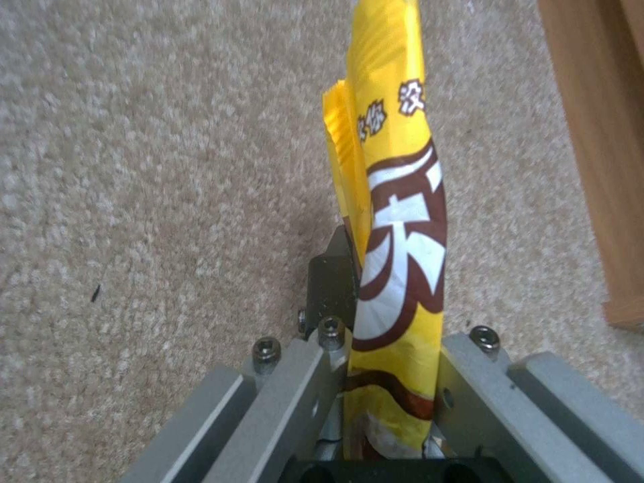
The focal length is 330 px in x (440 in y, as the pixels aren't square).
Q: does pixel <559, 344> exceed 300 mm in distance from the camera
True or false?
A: false
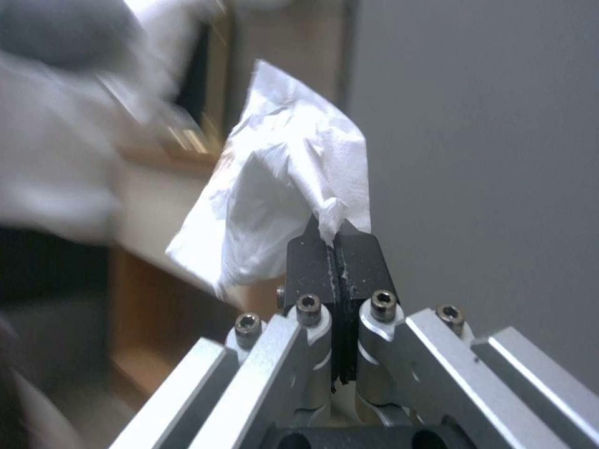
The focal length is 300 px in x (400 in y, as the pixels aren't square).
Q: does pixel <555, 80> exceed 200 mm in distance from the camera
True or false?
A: true
